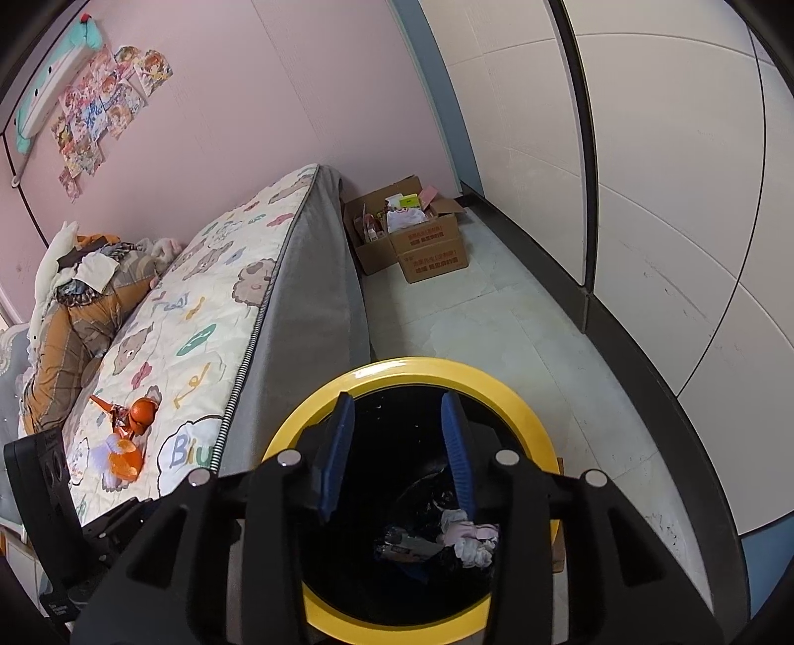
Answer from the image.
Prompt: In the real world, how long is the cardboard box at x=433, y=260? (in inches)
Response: 10.9 inches

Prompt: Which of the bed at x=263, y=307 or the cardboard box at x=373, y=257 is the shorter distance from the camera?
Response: the bed

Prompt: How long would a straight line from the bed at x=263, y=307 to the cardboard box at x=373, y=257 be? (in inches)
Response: 39.4 inches

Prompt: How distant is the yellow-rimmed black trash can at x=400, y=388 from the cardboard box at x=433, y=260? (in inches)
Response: 39.9 inches

